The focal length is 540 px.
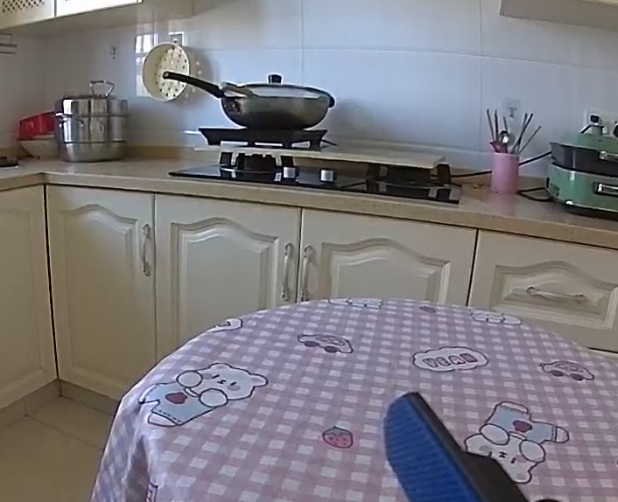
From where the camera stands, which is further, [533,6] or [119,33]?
[119,33]

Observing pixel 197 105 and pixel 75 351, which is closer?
pixel 75 351

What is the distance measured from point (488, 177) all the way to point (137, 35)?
1392mm

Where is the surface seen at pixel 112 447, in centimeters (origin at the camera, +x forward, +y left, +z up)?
(51.3, 19.9, -21.0)

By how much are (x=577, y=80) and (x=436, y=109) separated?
48.6 cm

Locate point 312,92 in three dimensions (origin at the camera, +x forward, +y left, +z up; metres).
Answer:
(1.472, -0.021, 0.442)

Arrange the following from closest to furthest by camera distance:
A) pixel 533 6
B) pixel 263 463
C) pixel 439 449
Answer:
pixel 439 449 < pixel 263 463 < pixel 533 6

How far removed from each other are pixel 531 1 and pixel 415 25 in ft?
1.411

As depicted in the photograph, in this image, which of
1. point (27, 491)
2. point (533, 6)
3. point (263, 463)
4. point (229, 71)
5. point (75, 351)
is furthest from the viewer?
point (229, 71)

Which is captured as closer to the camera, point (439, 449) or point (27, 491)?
point (439, 449)

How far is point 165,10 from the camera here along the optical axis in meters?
1.736

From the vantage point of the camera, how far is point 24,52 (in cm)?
192.6

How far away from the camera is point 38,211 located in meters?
1.485

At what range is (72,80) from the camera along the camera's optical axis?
6.678 ft

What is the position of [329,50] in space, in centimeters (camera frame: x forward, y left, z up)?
(171.6, -9.2, 66.2)

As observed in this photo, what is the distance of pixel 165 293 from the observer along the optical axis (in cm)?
143.4

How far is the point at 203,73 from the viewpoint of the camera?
1868 millimetres

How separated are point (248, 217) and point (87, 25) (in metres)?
1.215

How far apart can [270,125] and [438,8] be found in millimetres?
694

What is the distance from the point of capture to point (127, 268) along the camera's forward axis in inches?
57.48

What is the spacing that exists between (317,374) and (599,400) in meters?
0.322

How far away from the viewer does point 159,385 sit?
1.639 feet

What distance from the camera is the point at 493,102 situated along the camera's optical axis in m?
1.588
